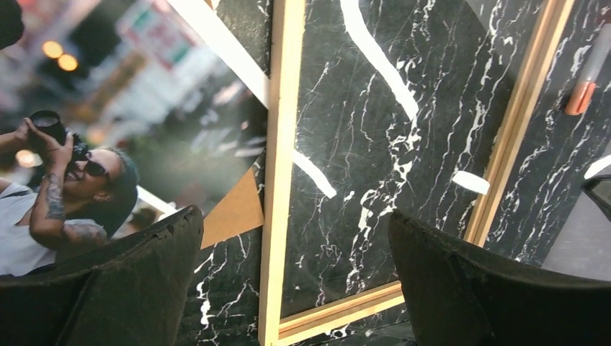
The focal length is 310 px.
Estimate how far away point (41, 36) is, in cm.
16.7
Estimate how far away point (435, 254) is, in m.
0.097
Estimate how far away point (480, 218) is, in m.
0.443
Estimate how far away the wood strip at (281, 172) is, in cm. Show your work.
Physical size ≈ 2.1 cm
Endpoints: (265, 171), (291, 173)
Size in pixels = √((291 - 265)² + (173 - 171)²) = 26 px
Distance from the camera = focal length · physical size / size in pixels = 310 · 2.1 / 26 = 25.0 cm
